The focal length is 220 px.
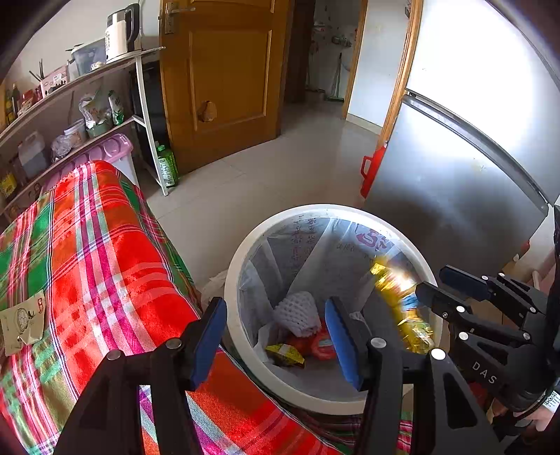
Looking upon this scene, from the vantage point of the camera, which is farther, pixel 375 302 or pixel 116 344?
pixel 375 302

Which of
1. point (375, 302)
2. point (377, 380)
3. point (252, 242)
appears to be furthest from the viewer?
point (375, 302)

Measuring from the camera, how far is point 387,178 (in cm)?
52.5

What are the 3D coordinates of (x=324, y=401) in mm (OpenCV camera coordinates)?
(37, 123, 133)

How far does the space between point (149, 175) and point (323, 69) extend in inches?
111.93

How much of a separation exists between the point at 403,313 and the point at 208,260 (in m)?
0.710

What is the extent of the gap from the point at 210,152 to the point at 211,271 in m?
0.745

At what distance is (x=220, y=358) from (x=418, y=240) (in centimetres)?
61.9

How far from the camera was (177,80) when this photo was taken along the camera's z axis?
2.293 feet

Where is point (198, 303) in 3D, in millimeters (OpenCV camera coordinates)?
(-88, 66, 224)

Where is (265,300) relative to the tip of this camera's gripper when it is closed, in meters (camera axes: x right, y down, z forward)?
(-0.018, 0.048, 0.181)

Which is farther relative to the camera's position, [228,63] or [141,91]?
[228,63]

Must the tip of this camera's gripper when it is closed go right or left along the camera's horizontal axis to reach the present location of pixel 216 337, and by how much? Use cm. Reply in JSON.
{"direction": "left", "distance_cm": 2.9}

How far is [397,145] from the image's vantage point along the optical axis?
44.5cm

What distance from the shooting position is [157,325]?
0.119 m

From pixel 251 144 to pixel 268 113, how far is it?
0.807 feet

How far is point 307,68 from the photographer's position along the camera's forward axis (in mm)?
2043

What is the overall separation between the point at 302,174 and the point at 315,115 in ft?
4.242

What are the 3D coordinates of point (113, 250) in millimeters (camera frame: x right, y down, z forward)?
(-144, 5, 150)

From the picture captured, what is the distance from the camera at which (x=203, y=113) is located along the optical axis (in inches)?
36.41

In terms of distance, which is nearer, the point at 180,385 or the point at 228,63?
the point at 180,385

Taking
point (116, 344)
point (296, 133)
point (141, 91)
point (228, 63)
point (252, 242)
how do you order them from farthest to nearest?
point (296, 133)
point (228, 63)
point (141, 91)
point (252, 242)
point (116, 344)

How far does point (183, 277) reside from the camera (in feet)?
0.790

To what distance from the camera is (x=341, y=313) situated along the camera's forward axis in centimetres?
9.4

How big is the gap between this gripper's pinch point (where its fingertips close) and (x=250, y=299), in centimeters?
12.4

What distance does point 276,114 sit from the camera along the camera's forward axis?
4.214 ft

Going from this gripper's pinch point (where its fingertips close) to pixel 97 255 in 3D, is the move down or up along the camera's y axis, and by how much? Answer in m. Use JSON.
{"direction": "up", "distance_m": 0.025}
